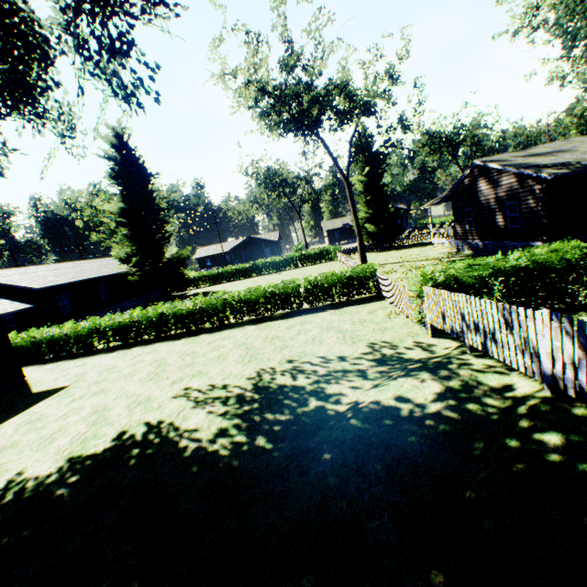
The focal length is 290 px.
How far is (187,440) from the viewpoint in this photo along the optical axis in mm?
7062

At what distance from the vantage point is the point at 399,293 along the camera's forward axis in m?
12.4

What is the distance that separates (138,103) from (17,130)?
836 centimetres

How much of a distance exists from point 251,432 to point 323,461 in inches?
93.8

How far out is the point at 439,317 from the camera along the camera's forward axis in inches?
344

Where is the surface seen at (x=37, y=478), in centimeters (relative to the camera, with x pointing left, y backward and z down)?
(598, -685, 431)

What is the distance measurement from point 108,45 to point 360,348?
39.5ft

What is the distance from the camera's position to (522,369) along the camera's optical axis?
17.5 ft

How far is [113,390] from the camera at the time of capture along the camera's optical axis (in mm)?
11195

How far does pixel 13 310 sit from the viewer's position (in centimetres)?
1387

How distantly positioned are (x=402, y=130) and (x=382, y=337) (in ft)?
82.3

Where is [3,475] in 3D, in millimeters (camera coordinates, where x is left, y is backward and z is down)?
(7167, -7246, 4495)

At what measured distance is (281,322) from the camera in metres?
15.6

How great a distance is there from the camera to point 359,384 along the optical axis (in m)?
7.87

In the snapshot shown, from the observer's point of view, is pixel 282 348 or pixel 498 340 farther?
pixel 282 348

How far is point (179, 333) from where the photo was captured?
17.8m

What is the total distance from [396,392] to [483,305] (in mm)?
2615

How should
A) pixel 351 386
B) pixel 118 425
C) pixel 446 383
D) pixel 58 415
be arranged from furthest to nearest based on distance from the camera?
pixel 58 415
pixel 118 425
pixel 351 386
pixel 446 383

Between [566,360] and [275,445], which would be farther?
[275,445]

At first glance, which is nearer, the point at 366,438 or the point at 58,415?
the point at 366,438

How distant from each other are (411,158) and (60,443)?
90494 mm

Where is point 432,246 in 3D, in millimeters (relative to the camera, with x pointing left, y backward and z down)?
(-15979, -33750, -5432)

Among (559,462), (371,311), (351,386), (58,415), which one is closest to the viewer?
(559,462)
